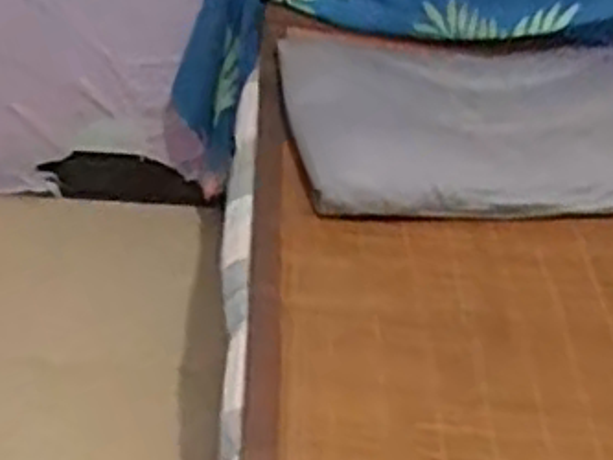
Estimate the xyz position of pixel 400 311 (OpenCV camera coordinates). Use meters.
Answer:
(0.128, 0.112, 1.444)

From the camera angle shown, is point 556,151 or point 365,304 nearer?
point 365,304

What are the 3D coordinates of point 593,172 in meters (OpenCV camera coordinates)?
(0.441, -0.088, 1.645)

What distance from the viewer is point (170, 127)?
84.12 inches

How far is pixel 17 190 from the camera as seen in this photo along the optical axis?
235.6cm

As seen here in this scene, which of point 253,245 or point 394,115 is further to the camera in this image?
point 394,115

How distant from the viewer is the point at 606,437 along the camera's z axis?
130.0 centimetres

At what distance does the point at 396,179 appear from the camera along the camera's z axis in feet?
5.28

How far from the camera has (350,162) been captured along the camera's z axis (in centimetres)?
161.2

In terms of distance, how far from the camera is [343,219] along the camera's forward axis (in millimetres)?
1572

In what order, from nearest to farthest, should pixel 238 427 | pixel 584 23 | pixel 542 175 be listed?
pixel 238 427 < pixel 542 175 < pixel 584 23

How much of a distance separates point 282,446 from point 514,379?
1.188ft

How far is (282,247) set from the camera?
1.47 m

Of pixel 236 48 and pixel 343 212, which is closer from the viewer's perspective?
pixel 343 212

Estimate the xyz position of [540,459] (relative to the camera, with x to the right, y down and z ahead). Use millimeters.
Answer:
(278, 272, 1253)

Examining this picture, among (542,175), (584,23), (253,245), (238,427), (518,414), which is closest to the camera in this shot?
(238,427)

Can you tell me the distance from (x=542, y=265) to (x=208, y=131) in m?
0.82

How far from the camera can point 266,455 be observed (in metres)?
1.15

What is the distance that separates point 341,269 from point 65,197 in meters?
1.05

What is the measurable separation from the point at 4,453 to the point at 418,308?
0.80m

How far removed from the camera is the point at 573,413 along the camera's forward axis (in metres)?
1.33

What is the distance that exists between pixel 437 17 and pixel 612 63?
11.97 inches

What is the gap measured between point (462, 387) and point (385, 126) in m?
0.47
